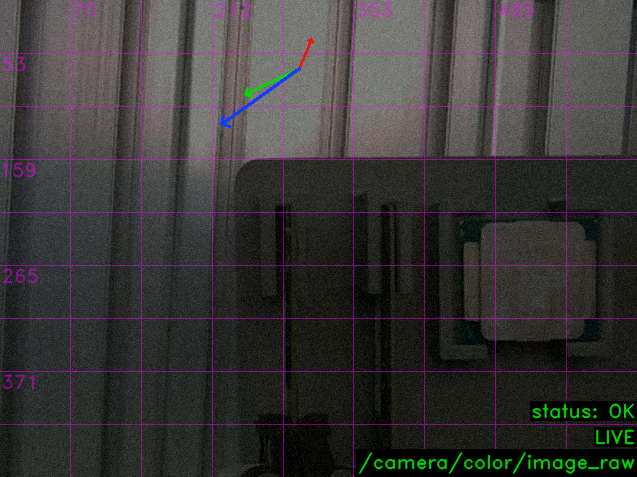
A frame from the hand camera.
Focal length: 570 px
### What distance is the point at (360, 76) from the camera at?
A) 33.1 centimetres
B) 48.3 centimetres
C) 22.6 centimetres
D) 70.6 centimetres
C) 22.6 centimetres

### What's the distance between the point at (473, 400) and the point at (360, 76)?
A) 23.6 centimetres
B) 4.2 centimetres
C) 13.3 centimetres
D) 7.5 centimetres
C) 13.3 centimetres

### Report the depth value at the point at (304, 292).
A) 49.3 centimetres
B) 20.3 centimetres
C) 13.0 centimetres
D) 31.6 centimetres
B) 20.3 centimetres

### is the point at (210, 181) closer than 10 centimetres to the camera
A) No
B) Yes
A) No

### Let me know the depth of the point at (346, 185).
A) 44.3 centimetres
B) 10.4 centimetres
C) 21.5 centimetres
C) 21.5 centimetres

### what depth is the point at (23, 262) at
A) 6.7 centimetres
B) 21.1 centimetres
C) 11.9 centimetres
B) 21.1 centimetres

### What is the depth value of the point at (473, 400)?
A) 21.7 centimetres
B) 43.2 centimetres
A) 21.7 centimetres

